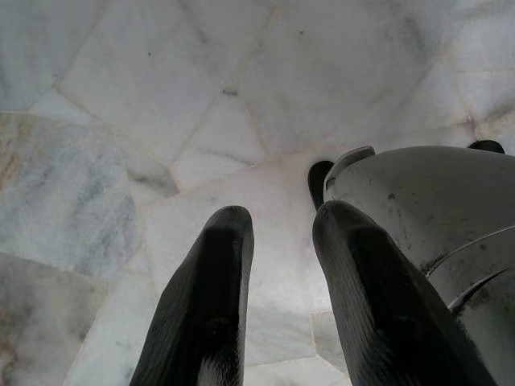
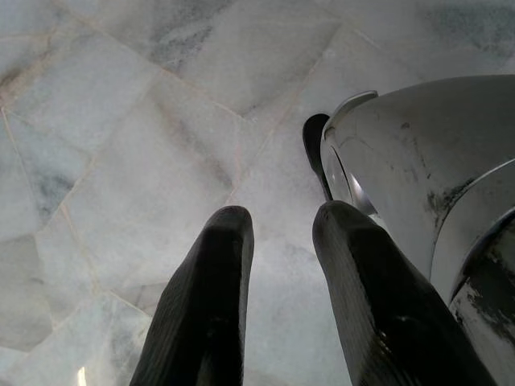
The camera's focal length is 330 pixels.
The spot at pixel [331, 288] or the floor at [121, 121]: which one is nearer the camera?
spot at pixel [331, 288]
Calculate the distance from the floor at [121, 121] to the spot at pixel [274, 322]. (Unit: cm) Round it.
51
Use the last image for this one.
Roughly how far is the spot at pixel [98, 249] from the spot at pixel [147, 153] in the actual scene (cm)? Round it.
23
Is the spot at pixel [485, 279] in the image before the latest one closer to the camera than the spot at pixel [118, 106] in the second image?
yes
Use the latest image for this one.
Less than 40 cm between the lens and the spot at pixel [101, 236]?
no
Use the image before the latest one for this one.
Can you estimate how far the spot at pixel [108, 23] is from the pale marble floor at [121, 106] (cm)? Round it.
17
